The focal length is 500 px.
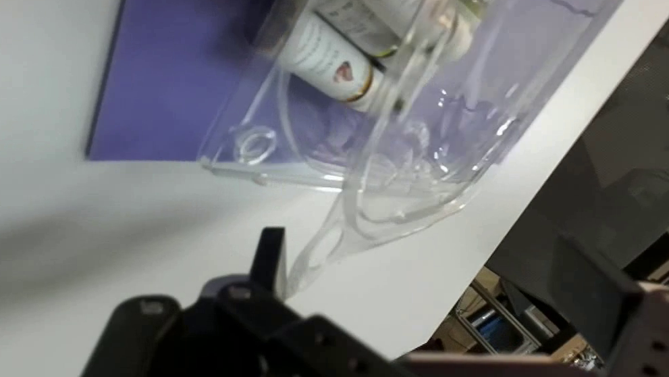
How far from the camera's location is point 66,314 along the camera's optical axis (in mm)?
242

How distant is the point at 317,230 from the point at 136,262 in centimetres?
11.7

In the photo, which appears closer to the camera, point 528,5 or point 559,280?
point 559,280

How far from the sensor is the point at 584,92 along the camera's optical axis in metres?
0.431

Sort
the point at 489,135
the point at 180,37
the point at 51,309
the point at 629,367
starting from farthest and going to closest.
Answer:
the point at 489,135, the point at 51,309, the point at 180,37, the point at 629,367

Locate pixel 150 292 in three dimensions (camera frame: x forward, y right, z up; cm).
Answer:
(27.0, -10.1, -5.7)

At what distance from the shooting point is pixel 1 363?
238 millimetres

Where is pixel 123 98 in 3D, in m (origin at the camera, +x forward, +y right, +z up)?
(0.184, -0.079, 0.034)

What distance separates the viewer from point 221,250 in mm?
283

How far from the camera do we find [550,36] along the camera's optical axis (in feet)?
1.046

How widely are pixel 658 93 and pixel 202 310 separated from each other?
66.6 centimetres

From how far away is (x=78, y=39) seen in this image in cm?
16.2

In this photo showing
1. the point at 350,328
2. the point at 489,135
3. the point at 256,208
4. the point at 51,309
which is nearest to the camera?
the point at 51,309

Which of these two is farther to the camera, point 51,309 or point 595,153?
point 595,153

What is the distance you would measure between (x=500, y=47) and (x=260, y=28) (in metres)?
0.159

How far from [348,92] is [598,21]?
22.4 cm

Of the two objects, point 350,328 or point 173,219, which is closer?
point 173,219

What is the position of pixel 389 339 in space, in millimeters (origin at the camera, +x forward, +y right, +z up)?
(580, 64, -177)

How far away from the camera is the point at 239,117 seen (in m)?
0.223

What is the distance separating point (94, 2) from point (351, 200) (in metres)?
0.189

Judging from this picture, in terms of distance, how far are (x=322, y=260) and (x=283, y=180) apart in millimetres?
92

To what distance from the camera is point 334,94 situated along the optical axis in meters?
0.217

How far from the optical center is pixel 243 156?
24.1 cm
